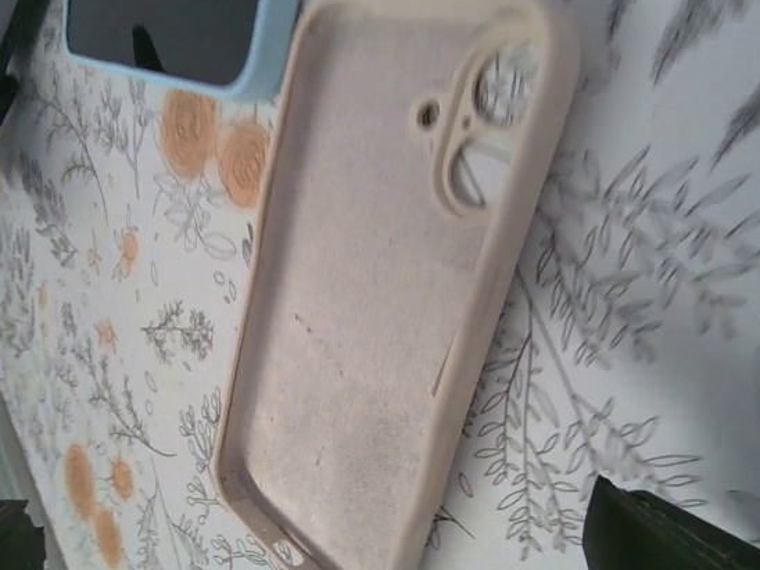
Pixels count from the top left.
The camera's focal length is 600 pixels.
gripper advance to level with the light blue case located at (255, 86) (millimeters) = 113
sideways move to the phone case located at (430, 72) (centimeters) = right: 2.3
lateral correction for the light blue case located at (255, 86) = left
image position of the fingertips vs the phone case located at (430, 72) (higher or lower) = lower
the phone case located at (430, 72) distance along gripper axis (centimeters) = 7.7
